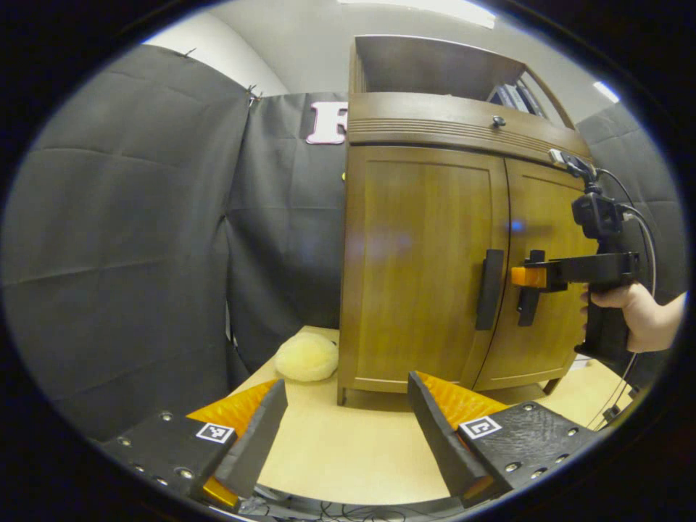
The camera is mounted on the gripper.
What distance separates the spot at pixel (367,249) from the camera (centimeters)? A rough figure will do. 40 cm
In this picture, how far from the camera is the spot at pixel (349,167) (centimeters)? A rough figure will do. 39 cm
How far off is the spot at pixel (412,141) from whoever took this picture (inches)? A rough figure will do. 14 in
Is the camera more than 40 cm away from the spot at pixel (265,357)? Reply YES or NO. YES
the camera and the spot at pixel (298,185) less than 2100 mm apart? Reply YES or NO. YES
